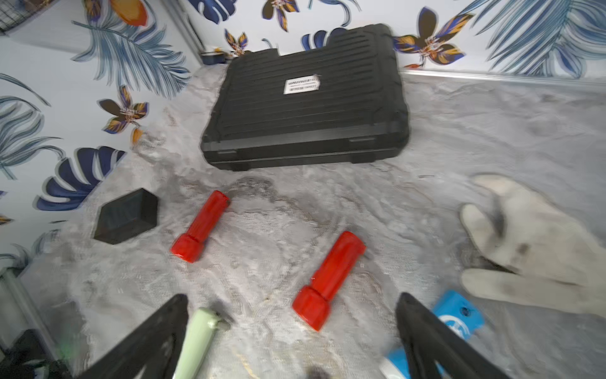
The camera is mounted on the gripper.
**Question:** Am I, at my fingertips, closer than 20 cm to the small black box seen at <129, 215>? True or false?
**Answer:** false

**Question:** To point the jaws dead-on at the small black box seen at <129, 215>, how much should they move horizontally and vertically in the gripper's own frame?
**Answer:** left 32.1 cm, then down 14.3 cm

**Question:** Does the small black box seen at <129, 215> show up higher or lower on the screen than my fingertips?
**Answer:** higher

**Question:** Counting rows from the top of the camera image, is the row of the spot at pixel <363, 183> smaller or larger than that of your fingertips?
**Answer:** smaller

